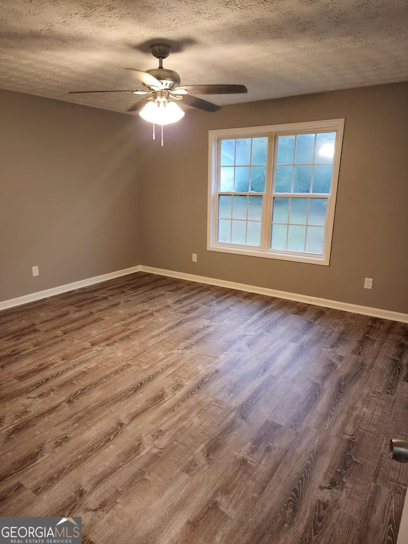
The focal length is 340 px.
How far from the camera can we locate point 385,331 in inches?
141

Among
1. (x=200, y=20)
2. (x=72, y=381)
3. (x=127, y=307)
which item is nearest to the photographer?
(x=200, y=20)

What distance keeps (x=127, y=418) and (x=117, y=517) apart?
0.69 metres

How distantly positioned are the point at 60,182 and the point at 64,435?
135 inches

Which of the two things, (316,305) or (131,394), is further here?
(316,305)

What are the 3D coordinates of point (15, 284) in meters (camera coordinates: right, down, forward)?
(-2.31, 0.15, 4.17)

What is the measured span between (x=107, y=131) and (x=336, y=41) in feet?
11.4

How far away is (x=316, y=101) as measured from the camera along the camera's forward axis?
3918 mm

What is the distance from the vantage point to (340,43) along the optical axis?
97.7 inches

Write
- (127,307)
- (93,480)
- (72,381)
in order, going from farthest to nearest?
(127,307)
(72,381)
(93,480)

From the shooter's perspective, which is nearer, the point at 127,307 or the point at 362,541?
the point at 362,541

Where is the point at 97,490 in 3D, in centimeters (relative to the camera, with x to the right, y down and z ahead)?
(-53, 108, 168)

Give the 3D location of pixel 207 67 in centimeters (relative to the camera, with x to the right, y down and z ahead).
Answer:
(3, -184, 305)

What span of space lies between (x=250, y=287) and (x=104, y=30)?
3419 mm

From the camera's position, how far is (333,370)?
2820 millimetres

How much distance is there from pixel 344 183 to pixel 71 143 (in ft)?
11.5

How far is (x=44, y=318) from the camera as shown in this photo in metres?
3.81

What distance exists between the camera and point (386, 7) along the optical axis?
6.44 feet

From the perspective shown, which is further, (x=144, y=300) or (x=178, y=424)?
(x=144, y=300)

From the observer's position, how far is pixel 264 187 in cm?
455

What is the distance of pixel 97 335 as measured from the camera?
3404 mm

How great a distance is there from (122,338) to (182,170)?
9.29ft

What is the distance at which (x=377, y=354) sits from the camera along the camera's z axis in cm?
309
